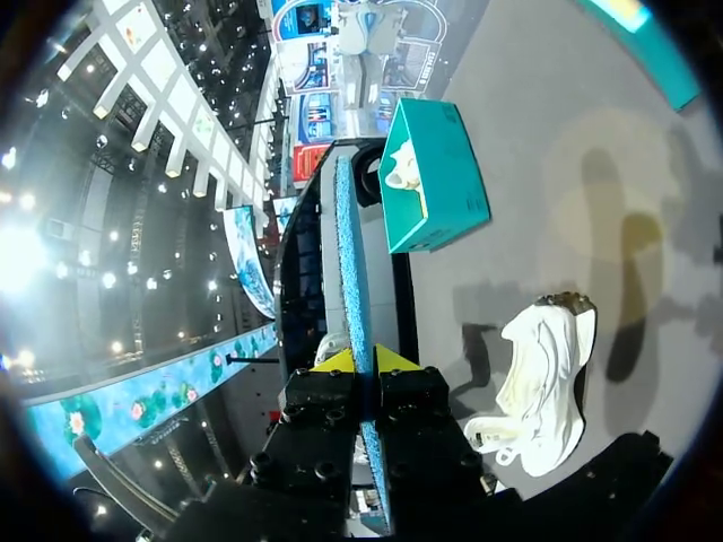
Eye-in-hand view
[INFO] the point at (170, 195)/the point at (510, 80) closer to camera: The point at (510, 80)
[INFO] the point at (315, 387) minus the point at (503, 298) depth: -33 cm
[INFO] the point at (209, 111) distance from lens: 502 cm
